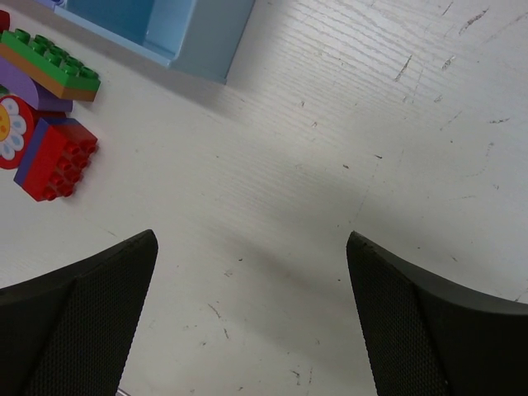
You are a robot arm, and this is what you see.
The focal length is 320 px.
The green-on-orange brick near (37, 49) and the end light blue bin near (191, 36): which one is closer to the gripper's fingertips?
(A) the green-on-orange brick (B) the end light blue bin
Answer: B
Assess: does a 8 centimetres forward motion of the gripper leave the fingertips short of the purple lego near (15, 80)?
(A) No (B) Yes
Answer: B
which direction should the gripper slide sideways so it gets farther from the purple lego near (15, 80)?
(A) left (B) right
Answer: B
